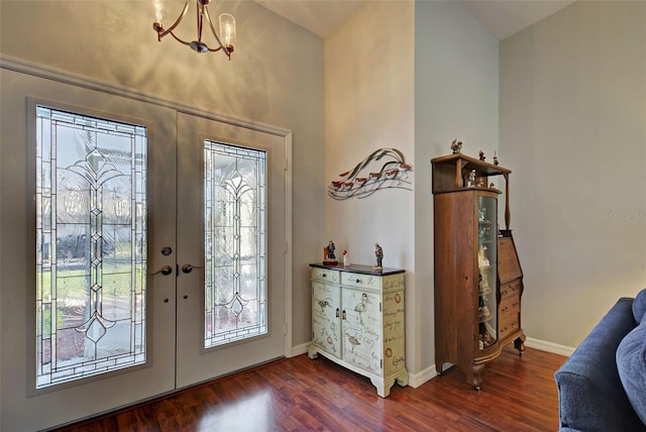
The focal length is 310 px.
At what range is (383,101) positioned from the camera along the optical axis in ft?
9.39

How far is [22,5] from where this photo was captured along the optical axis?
1895mm

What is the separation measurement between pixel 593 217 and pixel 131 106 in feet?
13.5

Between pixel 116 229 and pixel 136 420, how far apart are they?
1.29 m

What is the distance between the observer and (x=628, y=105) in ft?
9.11

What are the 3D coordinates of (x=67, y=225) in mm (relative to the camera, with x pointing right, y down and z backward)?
(-1662, 62, -2006)

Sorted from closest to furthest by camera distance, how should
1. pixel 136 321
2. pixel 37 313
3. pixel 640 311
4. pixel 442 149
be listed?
pixel 640 311
pixel 37 313
pixel 136 321
pixel 442 149

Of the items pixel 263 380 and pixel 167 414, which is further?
pixel 263 380

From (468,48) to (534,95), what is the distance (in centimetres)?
90

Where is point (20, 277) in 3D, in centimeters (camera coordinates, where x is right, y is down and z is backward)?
(-182, 37, -186)

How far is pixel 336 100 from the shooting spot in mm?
3348

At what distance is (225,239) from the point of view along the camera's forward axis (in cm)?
270

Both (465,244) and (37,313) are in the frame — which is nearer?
(37,313)

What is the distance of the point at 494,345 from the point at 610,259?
1.41m

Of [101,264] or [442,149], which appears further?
[442,149]

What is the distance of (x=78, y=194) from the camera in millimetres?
2049

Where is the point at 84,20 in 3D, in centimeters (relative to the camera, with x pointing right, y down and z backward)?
(-162, -132, -209)

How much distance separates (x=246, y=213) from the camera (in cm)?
283

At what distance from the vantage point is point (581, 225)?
3.02 meters

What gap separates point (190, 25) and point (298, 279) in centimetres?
244

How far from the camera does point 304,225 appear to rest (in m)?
3.24

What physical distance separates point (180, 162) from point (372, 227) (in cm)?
177

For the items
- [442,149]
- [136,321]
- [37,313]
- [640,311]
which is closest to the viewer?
[640,311]
